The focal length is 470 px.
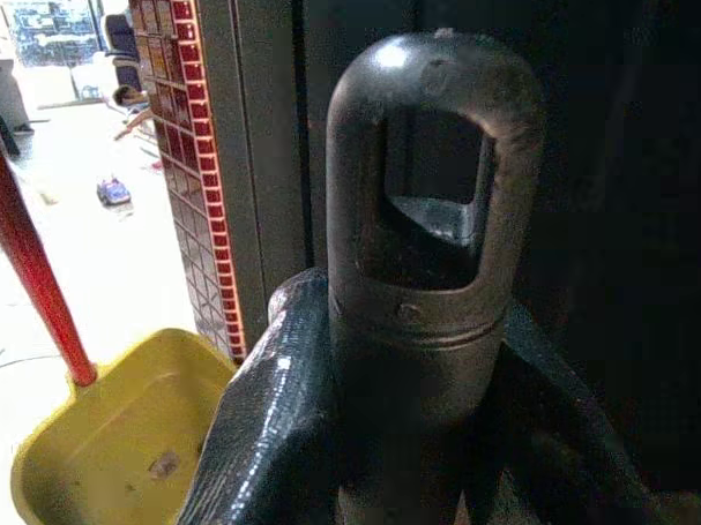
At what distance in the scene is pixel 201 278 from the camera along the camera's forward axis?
657mm

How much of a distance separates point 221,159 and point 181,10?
0.469 feet

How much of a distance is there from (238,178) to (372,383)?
49.4 centimetres

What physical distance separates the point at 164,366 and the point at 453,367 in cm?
57.6

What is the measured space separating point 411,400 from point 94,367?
0.521m

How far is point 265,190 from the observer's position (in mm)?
552

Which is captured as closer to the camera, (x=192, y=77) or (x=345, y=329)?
(x=345, y=329)

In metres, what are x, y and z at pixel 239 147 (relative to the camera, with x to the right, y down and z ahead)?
(-0.120, -0.125, 0.507)

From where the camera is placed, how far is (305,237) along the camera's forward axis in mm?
597

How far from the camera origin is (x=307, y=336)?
7.0 centimetres

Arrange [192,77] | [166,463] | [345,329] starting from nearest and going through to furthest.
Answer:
[345,329] < [192,77] < [166,463]

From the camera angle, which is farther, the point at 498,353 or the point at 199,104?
the point at 199,104

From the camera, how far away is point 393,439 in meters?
0.067

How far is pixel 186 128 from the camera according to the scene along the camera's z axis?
0.514m

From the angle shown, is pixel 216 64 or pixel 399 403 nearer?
pixel 399 403

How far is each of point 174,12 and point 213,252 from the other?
10.17 inches

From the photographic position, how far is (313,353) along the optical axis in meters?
0.068

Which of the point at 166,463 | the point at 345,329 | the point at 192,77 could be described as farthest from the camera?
the point at 166,463

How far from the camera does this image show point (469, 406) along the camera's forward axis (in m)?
0.065

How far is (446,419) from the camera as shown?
0.064 metres

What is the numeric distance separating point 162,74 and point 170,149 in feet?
0.317

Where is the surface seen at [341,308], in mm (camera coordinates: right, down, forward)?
(-1, 6, 61)

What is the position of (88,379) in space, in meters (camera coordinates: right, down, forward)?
(-0.273, 0.122, 0.485)
